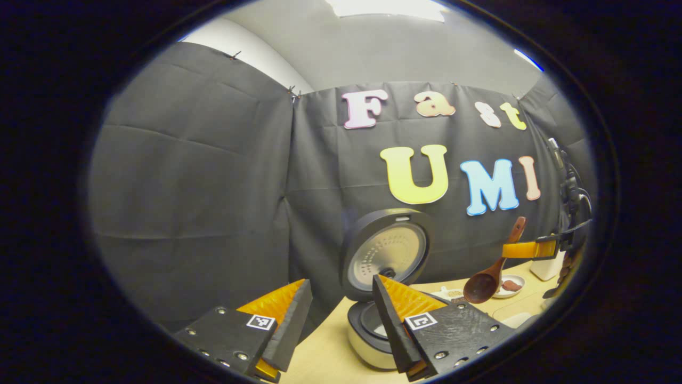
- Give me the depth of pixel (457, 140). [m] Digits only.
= 0.698
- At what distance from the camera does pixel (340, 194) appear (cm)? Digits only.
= 82.5
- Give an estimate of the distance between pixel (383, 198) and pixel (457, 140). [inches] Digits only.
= 21.2
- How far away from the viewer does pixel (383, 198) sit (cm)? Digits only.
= 76.4
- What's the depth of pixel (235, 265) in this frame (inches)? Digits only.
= 20.4
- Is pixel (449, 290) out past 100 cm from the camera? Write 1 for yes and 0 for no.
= 0
